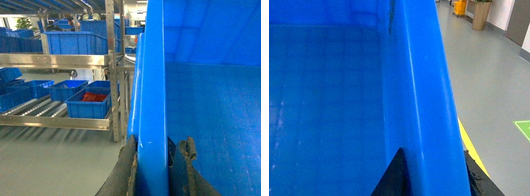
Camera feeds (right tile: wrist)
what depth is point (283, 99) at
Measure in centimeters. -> Roughly 23.3 centimeters.
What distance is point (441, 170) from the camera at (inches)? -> Roughly 2.7 inches.
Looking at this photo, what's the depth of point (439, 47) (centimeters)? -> Roughly 8.5 centimeters.
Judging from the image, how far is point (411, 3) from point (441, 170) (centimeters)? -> Roughly 6.8 centimeters.
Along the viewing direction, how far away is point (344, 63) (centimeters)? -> Roughly 25.3 centimeters.
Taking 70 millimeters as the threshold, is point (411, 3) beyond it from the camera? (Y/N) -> Y.
